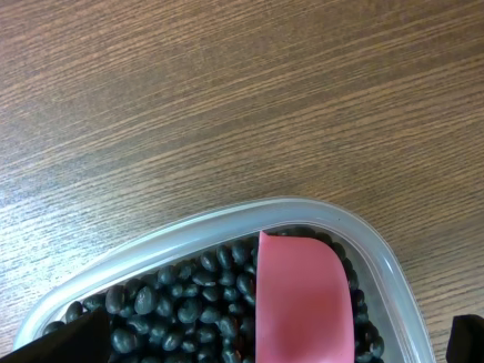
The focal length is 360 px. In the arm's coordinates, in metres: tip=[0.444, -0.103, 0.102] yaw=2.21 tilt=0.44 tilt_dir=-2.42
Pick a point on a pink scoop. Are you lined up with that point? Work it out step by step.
Pink scoop: at (304, 311)
Where the gripper would land: (288, 295)
Gap right in the image: about 0.006 m
Gap up in the image: about -0.006 m
Image right, in the arm's axes = (cos(yaw), sin(yaw)) = (cos(2.21), sin(2.21)) = (-0.597, 0.803)
Image up, in the arm's axes = (-sin(yaw), cos(yaw)) = (-0.803, -0.597)
Move = gap right * image right + gap up * image up = 0.006 * (-0.597, 0.803) + (-0.006) * (-0.803, -0.597) = (0.001, 0.008) m
Target = tip + move = (0.444, -0.103) + (0.001, 0.008) = (0.445, -0.095) m
Length of the move = sqrt(0.001^2 + 0.008^2) = 0.008 m
Lined up (within 0.02 m)? 0.008 < 0.02, so yes
